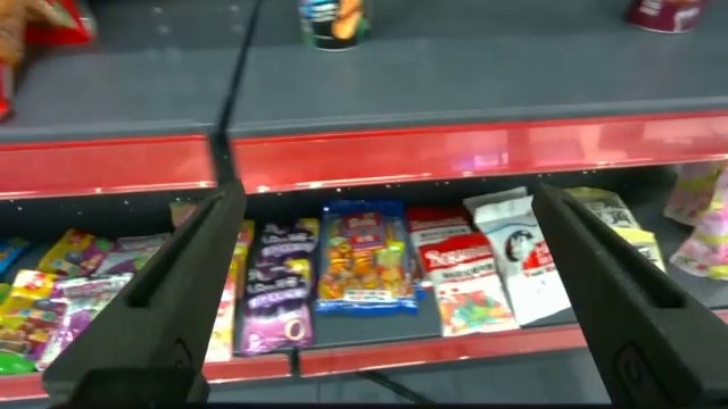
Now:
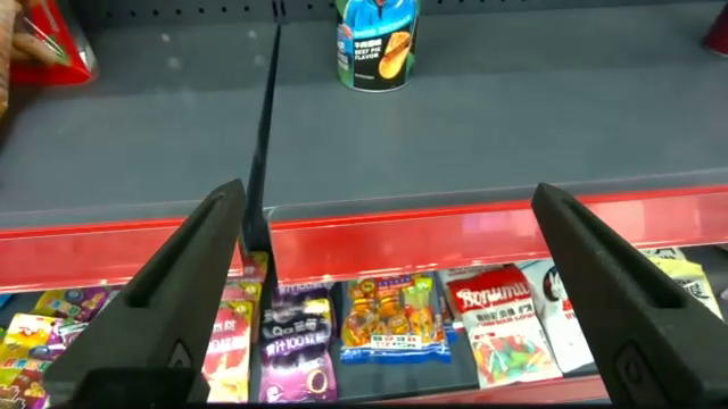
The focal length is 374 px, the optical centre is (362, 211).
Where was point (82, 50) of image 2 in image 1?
[85, 16]
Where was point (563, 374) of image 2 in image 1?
[520, 326]
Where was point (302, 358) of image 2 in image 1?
[281, 310]
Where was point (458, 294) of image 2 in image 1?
[427, 255]
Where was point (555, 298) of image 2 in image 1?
[515, 259]
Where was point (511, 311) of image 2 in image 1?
[474, 270]
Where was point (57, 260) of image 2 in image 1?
[63, 171]
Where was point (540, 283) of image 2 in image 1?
[503, 246]
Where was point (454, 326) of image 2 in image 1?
[422, 285]
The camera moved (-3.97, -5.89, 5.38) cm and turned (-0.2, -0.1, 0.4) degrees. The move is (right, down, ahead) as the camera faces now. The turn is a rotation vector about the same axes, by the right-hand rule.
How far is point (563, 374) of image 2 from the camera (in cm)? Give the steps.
Same point in image 1: (520, 326)
Lens distortion: small
Without the rotation = (520, 326) rotated by (0.2, 0.1, -0.4) degrees = (521, 324)
Disparity in y = 324 - 374 = -50 px
Pixels from centre = 324 - 211 = 113 px
Depth = (focal length · move down - pixels from centre · move ahead) / disparity = (374 · (-5.89) - 113 · 5.38) / (-50) = (-2202.86 - 607.94) / (-50) = -2810.8 / (-50) = 56.2 cm
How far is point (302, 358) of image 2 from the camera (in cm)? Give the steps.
Same point in image 1: (281, 310)
Lens distortion: small
Without the rotation = (281, 310) rotated by (0.2, 0.1, -0.4) degrees = (282, 309)
Disparity in y = 309 - 358 = -49 px
Pixels from centre = 309 - 211 = 98 px
Depth = (focal length · move down - pixels from centre · move ahead) / disparity = (374 · (-5.89) - 98 · 5.38) / (-49) = (-2202.86 - 527.24) / (-49) = -2730.1 / (-49) = 55.7 cm
